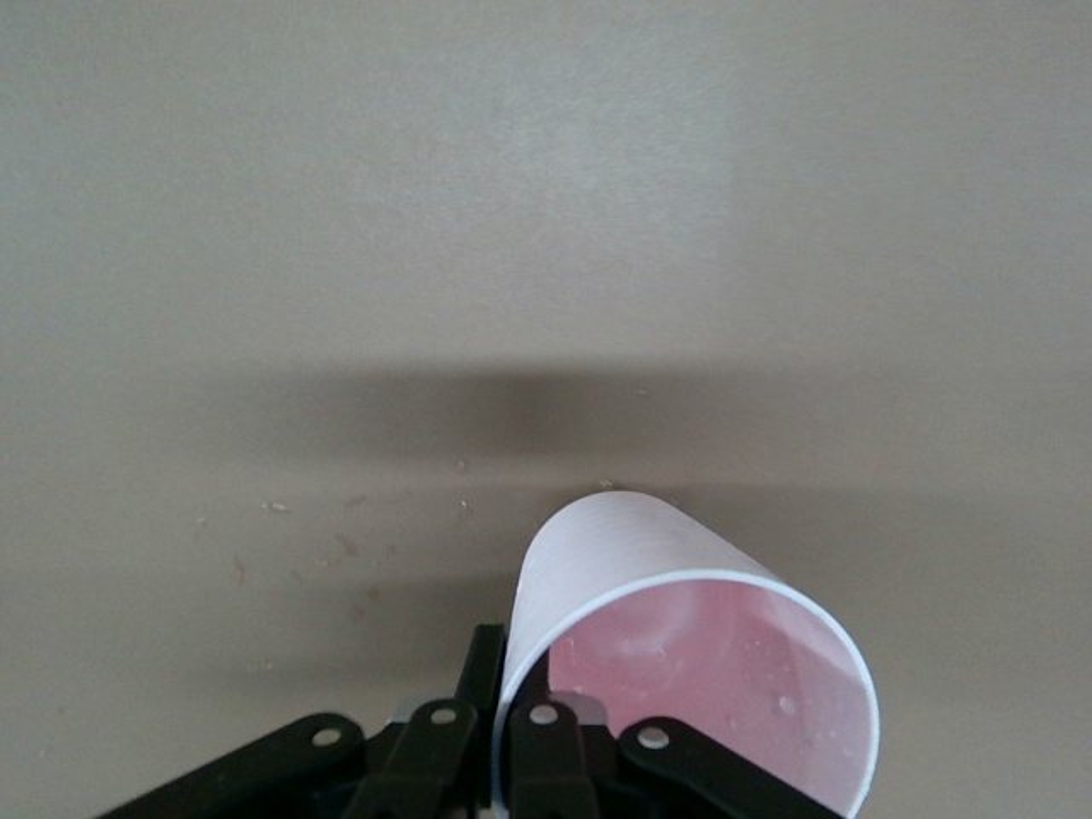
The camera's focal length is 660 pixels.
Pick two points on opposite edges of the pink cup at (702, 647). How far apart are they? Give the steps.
Real span ≈ 7.9 cm
Endpoints: (514, 613), (870, 678)
Apparent span = sqrt((870 - 514)^2 + (678 - 613)^2) = 362 px
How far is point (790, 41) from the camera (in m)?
0.192
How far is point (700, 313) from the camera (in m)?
0.212
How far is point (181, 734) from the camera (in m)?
0.249
